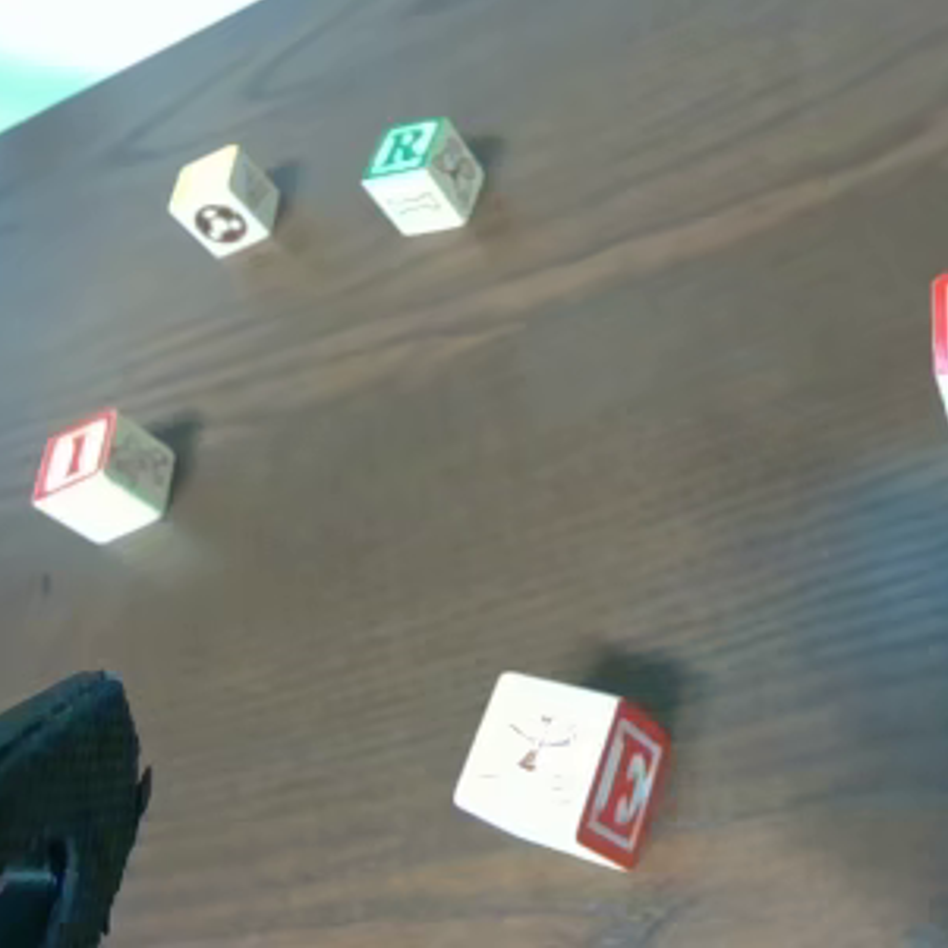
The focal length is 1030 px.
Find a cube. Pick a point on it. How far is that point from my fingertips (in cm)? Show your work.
Where the fingertips would meet: at (615, 751), depth ~ 9.5 cm
Cube: at (568, 760), depth ~ 20.8 cm
Ahead = object depth - fingertip depth = 20.8 - 9.5 = 11.3 cm
Right of the fingertips ~ -1.0 cm
Down from the fingertips ~ 4.4 cm
Total distance = sqrt(ahead**2 + right**2 + down**2) = sqrt(11.3**2 + (-1.0)**2 + 4.4**2) = 12.2 cm
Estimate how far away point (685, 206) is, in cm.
33.7
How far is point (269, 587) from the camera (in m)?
0.313
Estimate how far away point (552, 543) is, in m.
0.279
